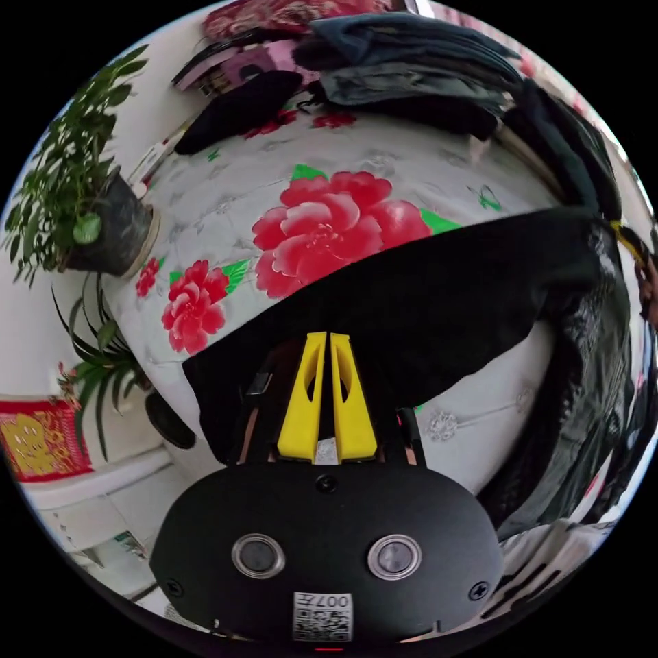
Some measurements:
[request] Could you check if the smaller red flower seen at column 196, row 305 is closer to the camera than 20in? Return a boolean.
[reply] True
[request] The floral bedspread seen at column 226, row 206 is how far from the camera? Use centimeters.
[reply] 22.0cm
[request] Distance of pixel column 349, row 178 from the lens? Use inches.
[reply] 7.5in
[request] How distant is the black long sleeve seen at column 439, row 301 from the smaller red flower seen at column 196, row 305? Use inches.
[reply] 11.1in
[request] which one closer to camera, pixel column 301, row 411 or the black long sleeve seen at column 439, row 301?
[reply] Pixel column 301, row 411
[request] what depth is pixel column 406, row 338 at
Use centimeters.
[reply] 17.1cm
